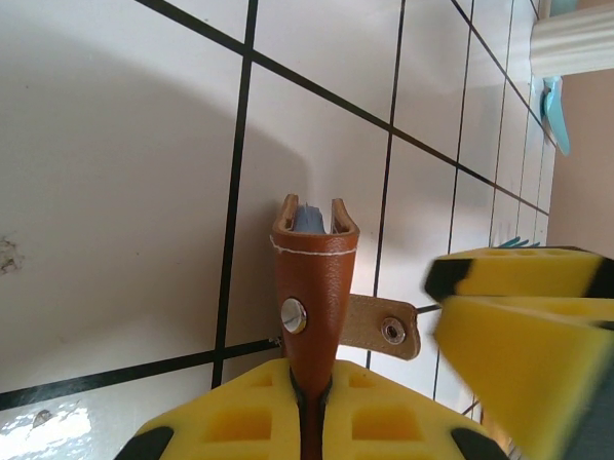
(1) What distance separates the folded card holder seen at (313, 283) from the camera?
Solution: The camera is 7.9 centimetres from the folded card holder seen at (313, 283).
(2) distance the folded card holder seen at (313, 283) and pixel (472, 127)
Solution: They're about 27.3 centimetres apart.
(3) What's the depth to pixel (227, 86)?
Solution: About 12.8 centimetres.
(4) Report the depth difference of pixel (148, 326) with respect to pixel (176, 413).
Solution: Estimated 4.6 centimetres.
(5) Please give distance of pixel (227, 86) from pixel (176, 413).
Solution: Approximately 9.7 centimetres.
(6) Estimate the camera's range to pixel (229, 103).
Solution: It's roughly 12.9 centimetres from the lens.
(7) farther from camera: pixel (62, 396) or pixel (472, 127)?
Solution: I'd go with pixel (472, 127).
(8) How far off is pixel (136, 368) from whoever took this picture?
Solution: It's about 11.1 centimetres away.
